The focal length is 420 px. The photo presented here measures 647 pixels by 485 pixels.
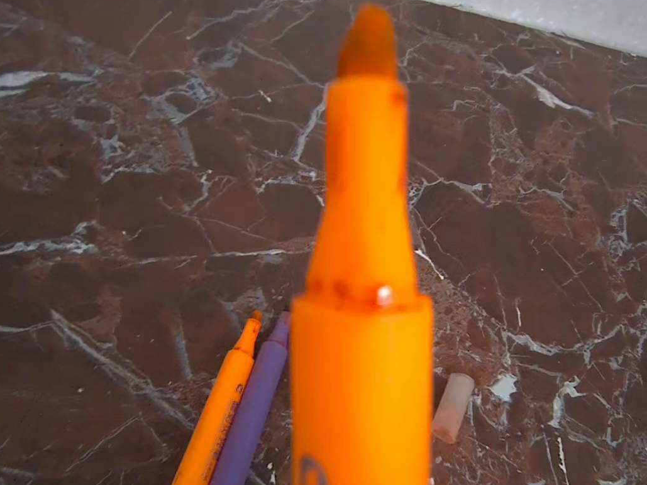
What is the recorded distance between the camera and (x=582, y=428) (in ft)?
0.830

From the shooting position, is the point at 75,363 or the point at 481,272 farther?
the point at 481,272

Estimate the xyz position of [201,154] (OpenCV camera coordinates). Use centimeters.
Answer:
(-7.9, -5.3, 29.7)

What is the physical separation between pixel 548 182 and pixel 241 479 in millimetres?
325

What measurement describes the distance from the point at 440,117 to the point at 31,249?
11.96 inches

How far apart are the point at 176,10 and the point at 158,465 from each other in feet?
1.019

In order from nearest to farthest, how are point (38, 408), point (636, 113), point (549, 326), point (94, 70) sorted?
point (38, 408) < point (549, 326) < point (94, 70) < point (636, 113)

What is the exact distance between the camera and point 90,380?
216mm

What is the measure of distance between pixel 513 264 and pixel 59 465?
0.296 meters

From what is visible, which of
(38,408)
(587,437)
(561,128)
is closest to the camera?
(38,408)

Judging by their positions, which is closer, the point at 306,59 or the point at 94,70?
the point at 94,70

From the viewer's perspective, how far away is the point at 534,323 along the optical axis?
0.937 feet

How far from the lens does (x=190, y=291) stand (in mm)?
249

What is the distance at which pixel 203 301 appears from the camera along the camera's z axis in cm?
24.7

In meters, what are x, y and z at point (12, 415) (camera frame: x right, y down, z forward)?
(-0.142, 0.075, 0.203)

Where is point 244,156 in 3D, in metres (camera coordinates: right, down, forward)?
(-0.052, -0.054, 0.303)

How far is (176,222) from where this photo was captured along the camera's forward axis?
0.269 m

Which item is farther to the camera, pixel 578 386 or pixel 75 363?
pixel 578 386

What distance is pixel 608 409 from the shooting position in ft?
0.864

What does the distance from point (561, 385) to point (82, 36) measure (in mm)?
398

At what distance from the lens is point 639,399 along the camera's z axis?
0.892ft

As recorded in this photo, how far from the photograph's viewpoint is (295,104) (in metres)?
0.338

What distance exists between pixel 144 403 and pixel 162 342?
3.1 centimetres
